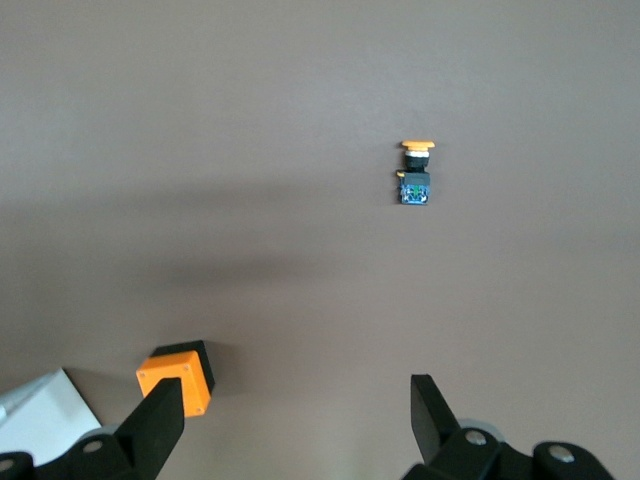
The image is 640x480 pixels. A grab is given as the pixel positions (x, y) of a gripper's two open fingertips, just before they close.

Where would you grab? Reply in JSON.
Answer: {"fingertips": [[388, 171], [433, 173]]}

